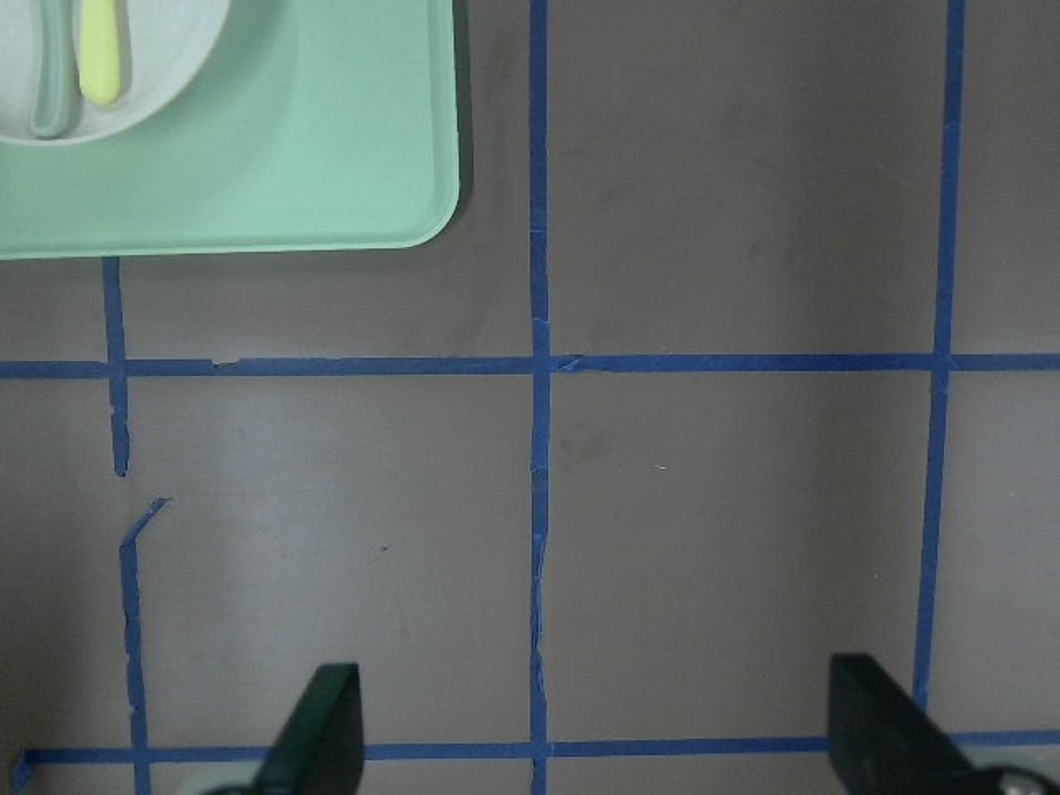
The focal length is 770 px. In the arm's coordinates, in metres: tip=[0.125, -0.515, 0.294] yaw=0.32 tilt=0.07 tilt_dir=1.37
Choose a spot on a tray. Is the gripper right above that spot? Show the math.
Tray: at (310, 139)
Where the gripper would land: (542, 474)
Offset right in the picture ≈ -0.124 m
Offset up in the picture ≈ 0.194 m
Picture right, in the arm's axes = (cos(yaw), sin(yaw)) = (cos(0.32), sin(0.32)) = (0.949, 0.315)
Picture up, in the arm's axes = (-sin(yaw), cos(yaw)) = (-0.315, 0.949)
Move = offset right × picture right + offset up × picture up = -0.124 × (0.949, 0.315) + 0.194 × (-0.315, 0.949) = (-0.179, 0.145) m
Target = tip + move = (0.125, -0.515) + (-0.179, 0.145) = (-0.054, -0.370) m
Length of the move = √((-0.179)² + 0.145²) = 0.230 m
Lined up (within 0.02 m)? 0.230 ≥ 0.02, so no
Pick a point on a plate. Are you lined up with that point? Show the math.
Plate: at (171, 40)
Where the gripper would land: (542, 474)
Offset right in the picture ≈ -0.197 m
Offset up in the picture ≈ 0.248 m
Picture right, in the arm's axes = (cos(yaw), sin(yaw)) = (cos(0.32), sin(0.32)) = (0.949, 0.315)
Picture up, in the arm's axes = (-sin(yaw), cos(yaw)) = (-0.315, 0.949)
Move = offset right × picture right + offset up × picture up = -0.197 × (0.949, 0.315) + 0.248 × (-0.315, 0.949) = (-0.265, 0.173) m
Target = tip + move = (0.125, -0.515) + (-0.265, 0.173) = (-0.140, -0.342) m
Length of the move = √((-0.265)² + 0.173²) = 0.316 m
Lined up (within 0.02 m)? 0.316 ≥ 0.02, so no
